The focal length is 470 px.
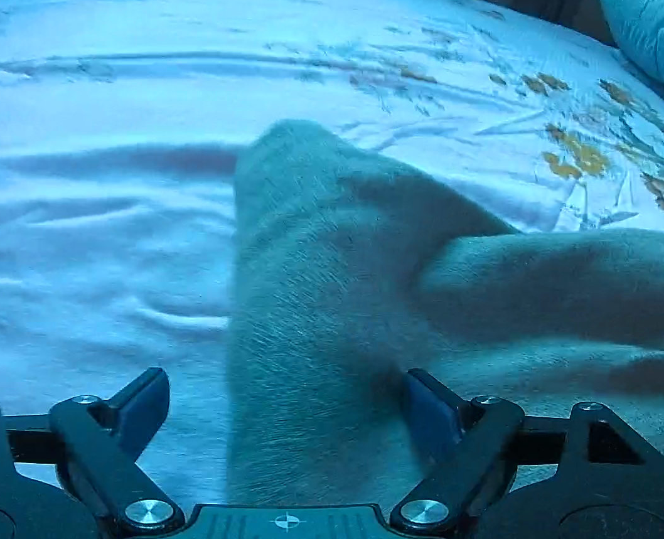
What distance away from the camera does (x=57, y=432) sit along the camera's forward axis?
0.255ft

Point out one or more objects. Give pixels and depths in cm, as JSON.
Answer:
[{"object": "grey-brown fleece pants", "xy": [324, 282], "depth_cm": 13.4}, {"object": "floral bed sheet", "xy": [36, 143], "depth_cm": 24.3}]

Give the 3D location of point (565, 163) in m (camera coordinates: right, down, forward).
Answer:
(0.197, -0.087, 0.352)

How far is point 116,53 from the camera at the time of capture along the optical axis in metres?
0.34

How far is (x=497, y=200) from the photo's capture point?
0.28m

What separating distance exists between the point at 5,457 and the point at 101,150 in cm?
22.3

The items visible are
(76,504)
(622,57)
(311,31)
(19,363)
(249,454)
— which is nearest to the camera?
(76,504)

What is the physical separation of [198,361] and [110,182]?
0.12 meters

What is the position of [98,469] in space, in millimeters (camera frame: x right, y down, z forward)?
(-39, 34, 67)

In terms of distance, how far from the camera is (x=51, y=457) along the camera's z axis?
0.258ft

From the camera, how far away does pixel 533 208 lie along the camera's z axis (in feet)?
0.95

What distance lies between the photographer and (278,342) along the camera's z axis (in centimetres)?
12.8

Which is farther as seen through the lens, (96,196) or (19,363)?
(96,196)

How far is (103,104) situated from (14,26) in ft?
0.90

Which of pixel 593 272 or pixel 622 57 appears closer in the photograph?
pixel 593 272

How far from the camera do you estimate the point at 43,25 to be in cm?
38.9

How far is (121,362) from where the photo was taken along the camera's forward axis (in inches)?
6.45

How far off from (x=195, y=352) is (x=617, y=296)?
17.4 centimetres
